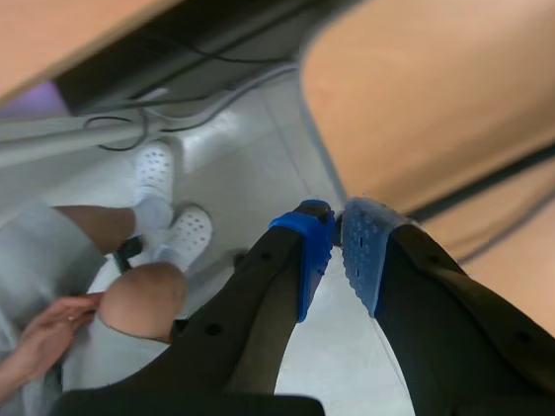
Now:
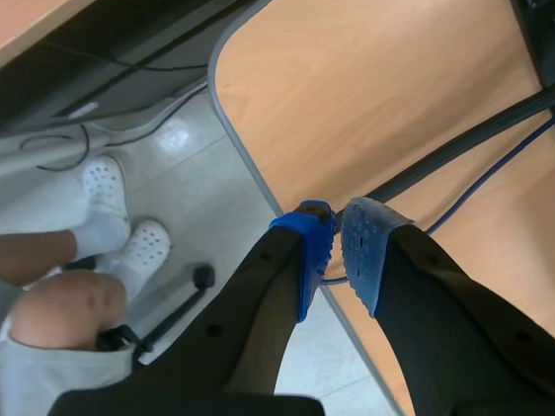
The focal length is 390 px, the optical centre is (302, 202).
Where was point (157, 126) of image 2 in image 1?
[211, 117]
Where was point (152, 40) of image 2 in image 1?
[229, 32]
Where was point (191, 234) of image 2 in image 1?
[232, 224]
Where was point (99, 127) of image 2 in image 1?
[156, 113]
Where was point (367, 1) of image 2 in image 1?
[460, 8]
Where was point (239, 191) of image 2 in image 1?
[283, 186]
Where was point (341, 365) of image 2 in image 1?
[366, 369]
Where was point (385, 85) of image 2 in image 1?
[468, 91]
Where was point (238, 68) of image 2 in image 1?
[326, 65]
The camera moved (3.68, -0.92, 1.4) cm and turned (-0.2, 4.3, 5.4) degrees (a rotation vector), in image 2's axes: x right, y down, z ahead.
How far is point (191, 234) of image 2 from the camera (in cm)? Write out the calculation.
Match in image 1: (232, 224)
Lens distortion: small
Corrected for the turn = (232, 224) rotated by (0.2, -4.3, -5.4) degrees = (204, 231)
Disparity in x = 204 − 191 = 13 px
Pixels from centre = 204 − 302 = -98 px
Depth = (focal length × move right − pixels from centre × move ahead) / disparity = (390 × 3.68 − (-98) × 1.4) / 13 = (1435.2 − (-137.2)) / 13 = 1572.4 / 13 = 121.0 cm
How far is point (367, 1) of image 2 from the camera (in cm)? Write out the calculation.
Match in image 1: (460, 8)
Lens distortion: small
Corrected for the turn = (460, 8) rotated by (0.2, -4.3, -5.4) degrees = (409, -1)
Disparity in x = 409 − 367 = 42 px
Pixels from centre = 409 − 302 = 107 px
Depth = (focal length × move right − pixels from centre × move ahead) / disparity = (390 × 3.68 − 107 × 1.4) / 42 = (1435.2 − 149.8) / 42 = 1285.4 / 42 = 30.6 cm
